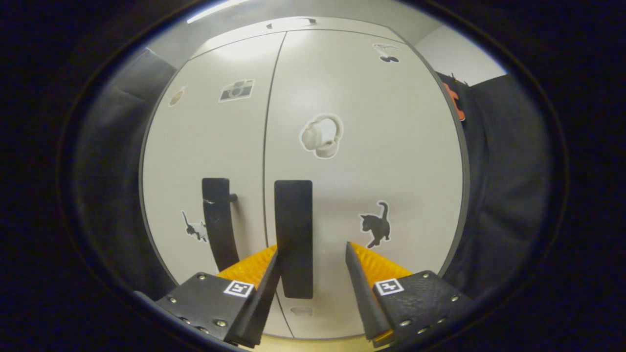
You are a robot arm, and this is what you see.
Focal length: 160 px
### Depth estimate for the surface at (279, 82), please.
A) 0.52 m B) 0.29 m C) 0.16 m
C)

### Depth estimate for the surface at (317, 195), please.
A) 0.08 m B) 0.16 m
B)

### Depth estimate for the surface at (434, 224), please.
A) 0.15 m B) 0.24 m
A)

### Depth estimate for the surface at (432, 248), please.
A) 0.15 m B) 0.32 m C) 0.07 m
A)

